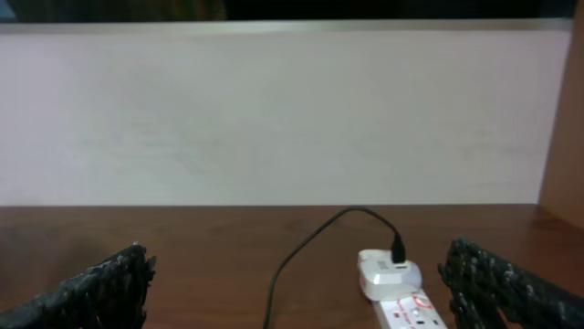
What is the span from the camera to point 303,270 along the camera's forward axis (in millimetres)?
445

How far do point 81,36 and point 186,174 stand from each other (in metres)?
0.327

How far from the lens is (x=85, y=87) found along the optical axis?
0.584m

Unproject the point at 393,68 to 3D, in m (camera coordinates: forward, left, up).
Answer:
(0.570, -0.202, 0.182)

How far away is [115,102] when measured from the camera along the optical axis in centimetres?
59.2

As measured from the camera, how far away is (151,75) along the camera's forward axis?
577mm

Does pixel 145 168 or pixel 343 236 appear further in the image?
pixel 145 168

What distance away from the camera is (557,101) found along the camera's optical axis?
1.915 ft

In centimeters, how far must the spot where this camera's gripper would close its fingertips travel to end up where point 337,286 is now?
35.1

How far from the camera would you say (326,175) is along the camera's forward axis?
63.4 cm

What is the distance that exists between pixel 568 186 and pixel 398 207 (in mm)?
326

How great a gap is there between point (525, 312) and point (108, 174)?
0.725m

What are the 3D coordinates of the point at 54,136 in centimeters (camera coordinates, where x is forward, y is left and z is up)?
(61.4, 49.2, 5.6)

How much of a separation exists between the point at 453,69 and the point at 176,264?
60.9cm

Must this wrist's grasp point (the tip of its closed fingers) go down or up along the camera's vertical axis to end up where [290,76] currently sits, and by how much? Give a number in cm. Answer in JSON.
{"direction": "up", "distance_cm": 20.4}

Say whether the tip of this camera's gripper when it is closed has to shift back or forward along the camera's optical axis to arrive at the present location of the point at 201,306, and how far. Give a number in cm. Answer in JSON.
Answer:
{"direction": "forward", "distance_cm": 28.4}

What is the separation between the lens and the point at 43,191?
2.133 feet

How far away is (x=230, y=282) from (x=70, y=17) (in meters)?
0.616

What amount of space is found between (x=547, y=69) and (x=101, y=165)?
0.923 meters

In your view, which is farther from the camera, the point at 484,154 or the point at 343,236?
the point at 484,154

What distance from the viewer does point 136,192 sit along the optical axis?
0.649m

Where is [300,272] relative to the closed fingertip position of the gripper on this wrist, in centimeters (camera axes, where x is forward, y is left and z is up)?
(34.5, -1.7, -12.8)

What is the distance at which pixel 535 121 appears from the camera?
1.955 feet

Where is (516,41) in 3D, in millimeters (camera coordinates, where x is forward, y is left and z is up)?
(554, -429, 230)

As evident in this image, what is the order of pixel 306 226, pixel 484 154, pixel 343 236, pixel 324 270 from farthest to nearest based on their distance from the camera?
pixel 484 154, pixel 306 226, pixel 343 236, pixel 324 270

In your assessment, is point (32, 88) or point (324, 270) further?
point (32, 88)

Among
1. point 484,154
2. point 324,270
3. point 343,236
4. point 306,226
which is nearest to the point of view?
point 324,270
